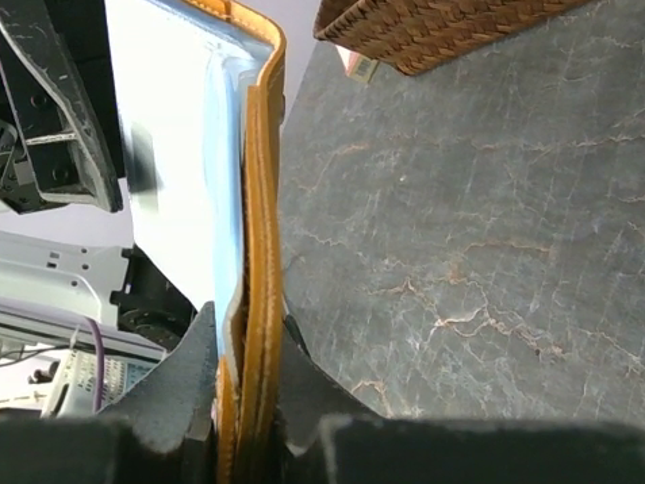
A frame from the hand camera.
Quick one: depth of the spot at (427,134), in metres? 0.397 metres
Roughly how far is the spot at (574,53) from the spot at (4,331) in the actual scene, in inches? 32.4 inches
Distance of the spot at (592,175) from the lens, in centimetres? 25.7 centimetres
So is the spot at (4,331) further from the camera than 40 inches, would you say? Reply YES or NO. NO
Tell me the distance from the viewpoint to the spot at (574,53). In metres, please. 0.288 metres
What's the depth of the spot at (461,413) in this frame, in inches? 11.3 inches
